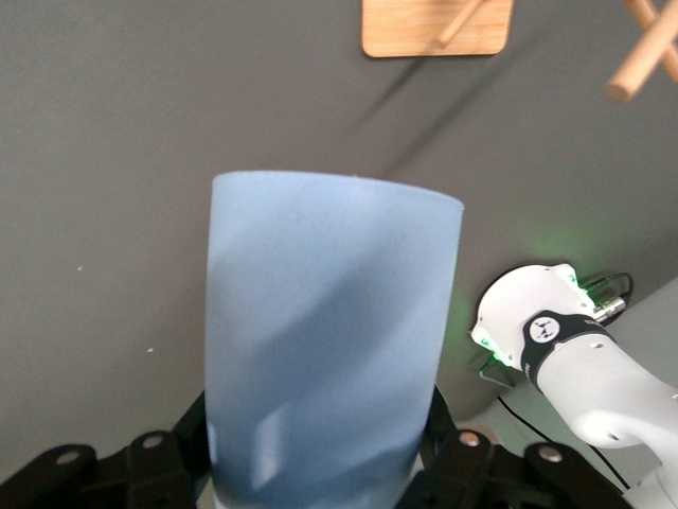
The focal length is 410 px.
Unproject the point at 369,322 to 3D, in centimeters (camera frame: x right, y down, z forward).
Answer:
(0.6, 1.5, 9.0)

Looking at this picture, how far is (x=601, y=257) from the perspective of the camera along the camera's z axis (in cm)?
65.0

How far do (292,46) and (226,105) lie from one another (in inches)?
3.68

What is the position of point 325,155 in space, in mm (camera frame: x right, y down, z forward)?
(-19, -119, 485)

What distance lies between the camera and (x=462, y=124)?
497 mm

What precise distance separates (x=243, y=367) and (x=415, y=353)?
0.042m

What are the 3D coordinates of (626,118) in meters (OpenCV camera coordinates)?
(0.373, -0.181, 0.533)

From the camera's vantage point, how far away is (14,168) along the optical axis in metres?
0.429

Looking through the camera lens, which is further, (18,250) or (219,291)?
(18,250)

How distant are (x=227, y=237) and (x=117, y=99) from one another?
1.343 feet

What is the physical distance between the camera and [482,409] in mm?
798

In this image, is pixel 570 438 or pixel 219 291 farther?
pixel 570 438

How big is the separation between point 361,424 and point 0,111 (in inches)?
19.36

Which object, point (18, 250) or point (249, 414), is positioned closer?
point (249, 414)

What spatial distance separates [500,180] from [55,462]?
0.550 metres

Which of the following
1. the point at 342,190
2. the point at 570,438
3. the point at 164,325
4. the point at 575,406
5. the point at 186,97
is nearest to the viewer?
the point at 342,190

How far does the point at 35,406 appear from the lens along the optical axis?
0.592 m

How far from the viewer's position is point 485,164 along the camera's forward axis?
53.1 cm

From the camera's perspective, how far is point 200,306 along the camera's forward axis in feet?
1.834

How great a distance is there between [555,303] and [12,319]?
71.4 centimetres

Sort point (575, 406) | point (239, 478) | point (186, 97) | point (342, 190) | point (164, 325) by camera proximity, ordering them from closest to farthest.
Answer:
point (342, 190)
point (239, 478)
point (186, 97)
point (575, 406)
point (164, 325)

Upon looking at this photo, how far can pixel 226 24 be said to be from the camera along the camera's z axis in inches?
15.73

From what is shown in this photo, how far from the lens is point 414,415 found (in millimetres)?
109
